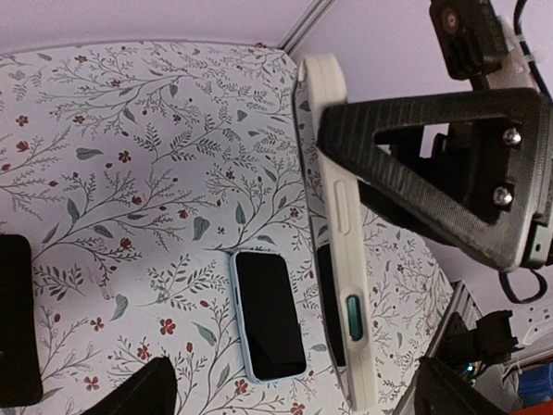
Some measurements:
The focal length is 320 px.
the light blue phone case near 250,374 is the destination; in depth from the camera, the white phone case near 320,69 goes farther
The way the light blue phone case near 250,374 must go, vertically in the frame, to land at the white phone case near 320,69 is up.
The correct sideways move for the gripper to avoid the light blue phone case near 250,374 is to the right.
